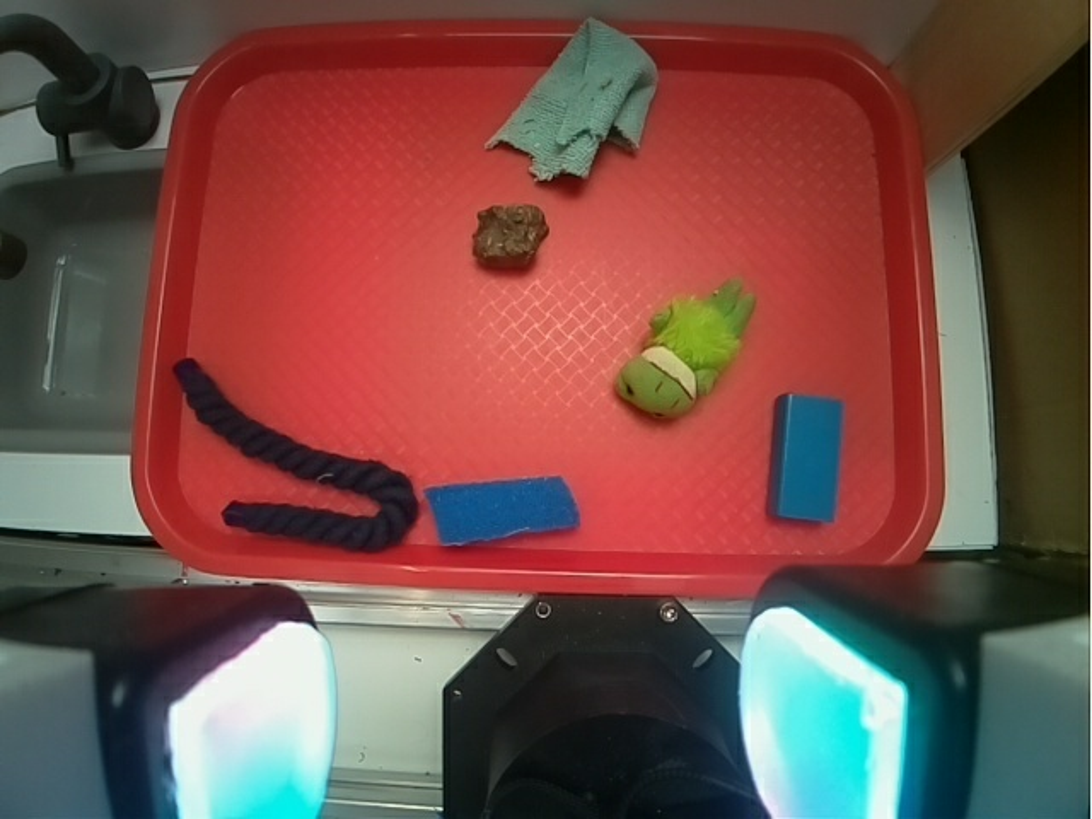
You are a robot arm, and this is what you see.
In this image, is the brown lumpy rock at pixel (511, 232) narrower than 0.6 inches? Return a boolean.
false
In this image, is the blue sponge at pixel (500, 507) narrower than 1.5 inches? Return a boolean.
true
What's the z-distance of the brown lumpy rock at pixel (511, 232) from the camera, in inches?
11.3 inches.
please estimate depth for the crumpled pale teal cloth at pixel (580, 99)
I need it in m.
About 0.291 meters from the camera.
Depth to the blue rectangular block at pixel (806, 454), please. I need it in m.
It's roughly 0.277 meters from the lens.
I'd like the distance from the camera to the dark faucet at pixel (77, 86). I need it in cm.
Approximately 27.7 centimeters.
